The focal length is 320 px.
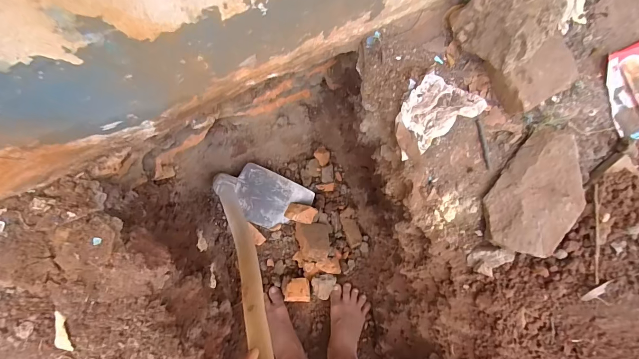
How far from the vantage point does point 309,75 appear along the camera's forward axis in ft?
2.29

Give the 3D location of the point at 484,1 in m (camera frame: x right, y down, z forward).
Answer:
(0.254, -0.275, 0.496)

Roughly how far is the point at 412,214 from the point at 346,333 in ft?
1.51

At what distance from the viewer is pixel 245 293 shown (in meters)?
0.55

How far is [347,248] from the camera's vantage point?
1.00 m

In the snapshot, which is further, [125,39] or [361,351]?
[361,351]

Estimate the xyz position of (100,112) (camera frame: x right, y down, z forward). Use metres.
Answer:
(-0.243, -0.074, 0.358)

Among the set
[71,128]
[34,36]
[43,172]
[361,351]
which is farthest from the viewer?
[361,351]

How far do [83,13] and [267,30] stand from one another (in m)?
0.18

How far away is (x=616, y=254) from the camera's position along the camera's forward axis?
22.34 inches

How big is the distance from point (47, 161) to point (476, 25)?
0.65m

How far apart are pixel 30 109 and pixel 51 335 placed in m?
0.53

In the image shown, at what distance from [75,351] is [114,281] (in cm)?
16.0

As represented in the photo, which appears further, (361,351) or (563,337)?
(361,351)

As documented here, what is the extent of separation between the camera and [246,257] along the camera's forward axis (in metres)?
0.63

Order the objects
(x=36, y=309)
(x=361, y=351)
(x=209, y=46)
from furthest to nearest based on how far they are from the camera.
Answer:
1. (x=361, y=351)
2. (x=36, y=309)
3. (x=209, y=46)

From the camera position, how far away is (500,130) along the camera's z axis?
590 mm

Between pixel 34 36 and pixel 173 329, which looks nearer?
pixel 34 36

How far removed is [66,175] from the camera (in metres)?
0.52

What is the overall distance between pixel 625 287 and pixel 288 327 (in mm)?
739

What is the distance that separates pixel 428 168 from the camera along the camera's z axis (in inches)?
23.19

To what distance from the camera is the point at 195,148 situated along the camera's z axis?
89.2 cm

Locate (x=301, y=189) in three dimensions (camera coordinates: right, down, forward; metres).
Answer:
(-0.055, 0.029, 0.980)
